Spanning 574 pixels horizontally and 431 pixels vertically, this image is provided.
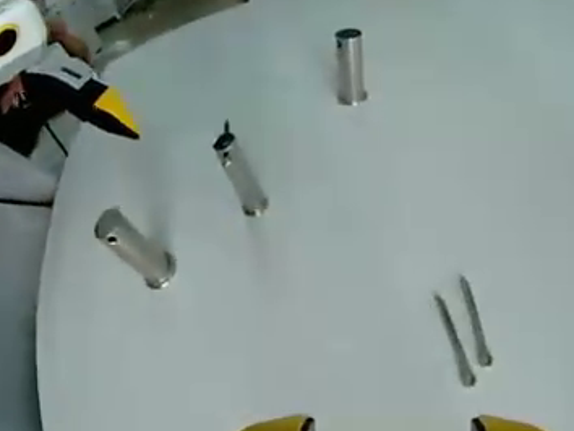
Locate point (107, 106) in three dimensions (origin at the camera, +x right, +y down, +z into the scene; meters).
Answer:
(-0.140, -0.085, 0.228)

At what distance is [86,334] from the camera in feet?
0.712

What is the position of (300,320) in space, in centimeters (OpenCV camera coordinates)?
(0.7, 5.8, 18.5)

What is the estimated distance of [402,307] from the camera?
0.175 m

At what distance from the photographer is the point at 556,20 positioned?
0.351m

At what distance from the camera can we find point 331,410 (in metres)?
0.154

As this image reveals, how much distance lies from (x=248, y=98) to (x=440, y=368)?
0.903 feet

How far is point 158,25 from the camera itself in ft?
9.012

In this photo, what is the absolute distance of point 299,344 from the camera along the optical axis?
0.178m

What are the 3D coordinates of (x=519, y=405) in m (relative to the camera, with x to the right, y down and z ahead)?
(0.116, 0.097, 0.127)

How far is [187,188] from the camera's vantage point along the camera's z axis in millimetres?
264

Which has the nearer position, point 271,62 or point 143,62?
point 271,62

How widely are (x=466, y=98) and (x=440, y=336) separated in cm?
21.1

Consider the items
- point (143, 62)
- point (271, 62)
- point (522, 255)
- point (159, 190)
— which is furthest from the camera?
point (143, 62)

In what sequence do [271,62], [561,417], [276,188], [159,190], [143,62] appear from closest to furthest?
[561,417] < [276,188] < [159,190] < [271,62] < [143,62]

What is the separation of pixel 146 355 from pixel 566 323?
0.260m

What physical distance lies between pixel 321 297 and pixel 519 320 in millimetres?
115

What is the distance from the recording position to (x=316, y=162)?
0.811ft

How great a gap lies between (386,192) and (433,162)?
4.3cm

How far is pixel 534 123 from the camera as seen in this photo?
0.758 feet

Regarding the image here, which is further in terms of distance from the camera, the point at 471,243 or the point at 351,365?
the point at 471,243

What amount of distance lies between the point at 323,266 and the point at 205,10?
3182 millimetres

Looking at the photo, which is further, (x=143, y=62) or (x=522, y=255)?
(x=143, y=62)
